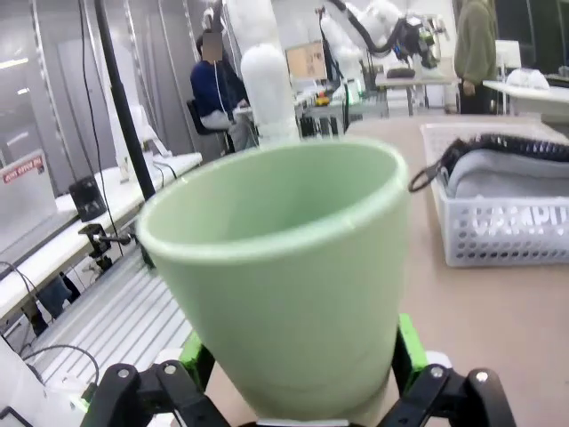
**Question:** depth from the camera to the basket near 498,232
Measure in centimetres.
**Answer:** Its depth is about 24.8 centimetres.

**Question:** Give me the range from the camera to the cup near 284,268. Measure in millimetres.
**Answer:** I'd estimate 69 millimetres.

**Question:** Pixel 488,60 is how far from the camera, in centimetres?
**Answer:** I'd say 170.0 centimetres.

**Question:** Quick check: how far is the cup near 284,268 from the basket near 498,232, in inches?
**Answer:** Straight line: 10.4 inches.

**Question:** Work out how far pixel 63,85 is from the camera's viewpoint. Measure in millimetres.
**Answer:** Its depth is about 2212 millimetres.

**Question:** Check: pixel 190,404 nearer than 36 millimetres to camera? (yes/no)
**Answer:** no

